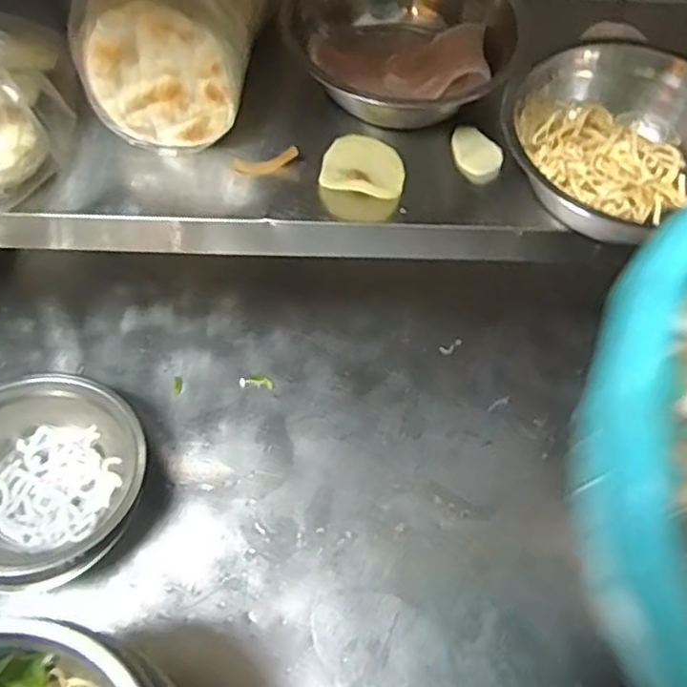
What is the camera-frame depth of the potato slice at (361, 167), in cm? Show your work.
Opposite edges: (322, 158), (405, 174)
Real size parallel to the image plane ~ 6.7 cm
Size in pixels = sqrt((405 - 322)**2 + (174 - 158)**2) = 85 px
Focal length ~ 680 px
Depth = focal length * real size / size in pixels = 680 * 6.7 / 85 = 53.6 cm
